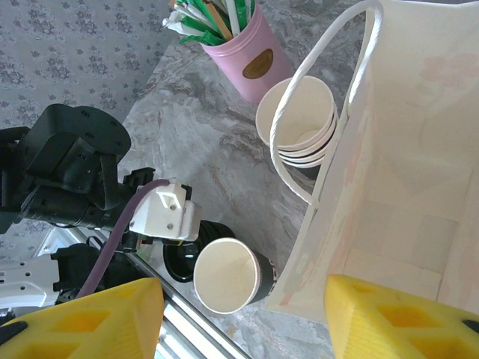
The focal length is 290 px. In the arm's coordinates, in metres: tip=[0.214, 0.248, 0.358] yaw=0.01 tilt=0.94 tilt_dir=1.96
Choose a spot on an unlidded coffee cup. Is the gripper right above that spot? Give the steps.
Unlidded coffee cup: pixel (233, 277)
Going straight down, the gripper lands at: (364, 298)
Offset right in the picture ≈ -0.180 m
Offset up in the picture ≈ 0.036 m
Picture right, in the arm's axes = (cos(yaw), sin(yaw)) = (cos(0.01), sin(0.01)) = (1.000, 0.010)
Picture up, in the arm's axes = (-sin(yaw), cos(yaw)) = (-0.010, 1.000)
Move = offset right · picture right + offset up · picture up = -0.180 · (1.000, 0.010) + 0.036 · (-0.010, 1.000) = (-0.180, 0.034) m
Goal = tip + move = (0.214, 0.248) + (-0.180, 0.034) = (0.034, 0.282) m
Distance to move = √((-0.180)² + 0.034²) = 0.183 m
Lined up (within 0.02 m)? 0.183 ≥ 0.02, so no
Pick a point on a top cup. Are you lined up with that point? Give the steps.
Top cup: pixel (307, 117)
Going straight down, the gripper lands at: (364, 298)
Offset right in the picture ≈ -0.023 m
Offset up in the picture ≈ 0.225 m
Picture right, in the arm's axes = (cos(yaw), sin(yaw)) = (cos(0.01), sin(0.01)) = (1.000, 0.010)
Picture up, in the arm's axes = (-sin(yaw), cos(yaw)) = (-0.010, 1.000)
Move = offset right · picture right + offset up · picture up = -0.023 · (1.000, 0.010) + 0.225 · (-0.010, 1.000) = (-0.025, 0.225) m
Goal = tip + move = (0.214, 0.248) + (-0.025, 0.225) = (0.189, 0.473) m
Distance to move = √((-0.025)² + 0.225²) = 0.226 m
Lined up (within 0.02 m)? 0.226 ≥ 0.02, so no
